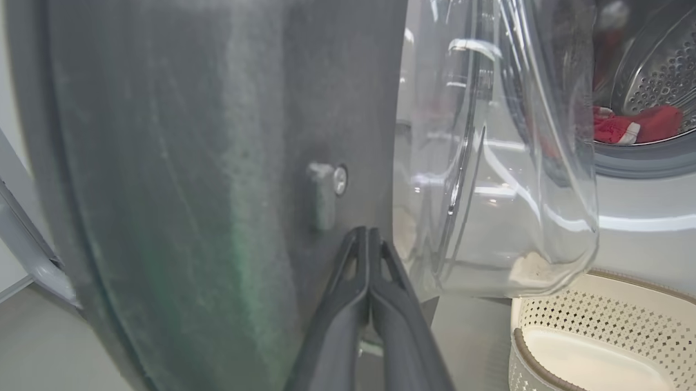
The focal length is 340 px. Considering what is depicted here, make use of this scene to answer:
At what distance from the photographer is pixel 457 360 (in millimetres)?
532

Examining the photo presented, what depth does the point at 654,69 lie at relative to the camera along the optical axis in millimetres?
560

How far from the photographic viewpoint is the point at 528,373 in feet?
1.259

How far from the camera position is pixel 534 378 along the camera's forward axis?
37.6cm

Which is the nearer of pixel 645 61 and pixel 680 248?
pixel 680 248

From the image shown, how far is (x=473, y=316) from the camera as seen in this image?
0.589 m

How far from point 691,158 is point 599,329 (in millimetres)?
288

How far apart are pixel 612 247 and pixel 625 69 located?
14.41 inches

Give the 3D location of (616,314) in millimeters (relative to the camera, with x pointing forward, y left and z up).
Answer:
(495, -399, -179)

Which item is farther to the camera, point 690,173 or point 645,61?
point 645,61

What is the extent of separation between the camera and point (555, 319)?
540 mm

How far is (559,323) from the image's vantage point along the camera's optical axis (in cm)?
53.9

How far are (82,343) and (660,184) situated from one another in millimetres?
906

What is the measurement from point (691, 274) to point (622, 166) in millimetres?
183

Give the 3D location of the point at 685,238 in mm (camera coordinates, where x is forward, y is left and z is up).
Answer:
(411, -433, -57)

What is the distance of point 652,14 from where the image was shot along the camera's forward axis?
521 millimetres
